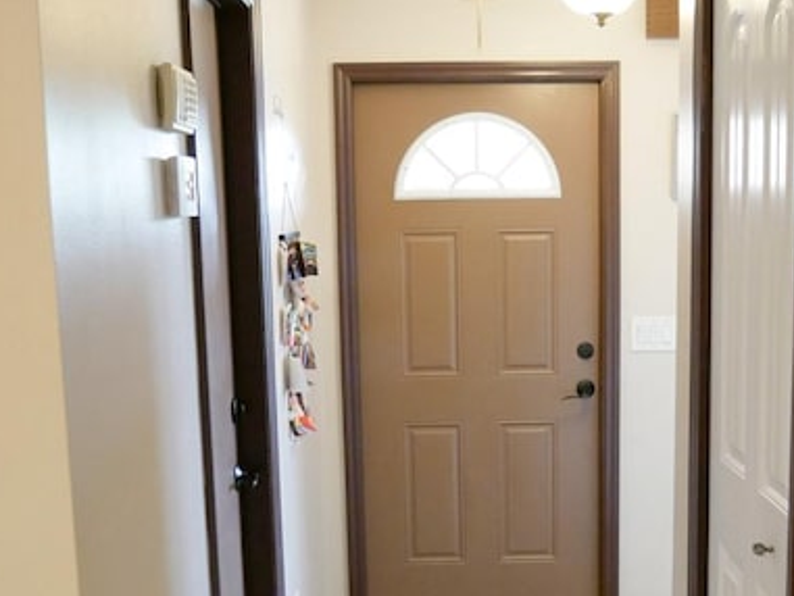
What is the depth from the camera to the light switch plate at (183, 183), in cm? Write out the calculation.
Edges: (181, 154), (184, 219)
True span across the line of sight ≈ 10.9 cm
Apparent span = √((184 − 181)² + (219 − 154)²) = 65 px
Focal length ≈ 1130 px
Distance from the camera = focal length × true span ÷ apparent span = 1130 × 10.9 ÷ 65 = 189.5 cm
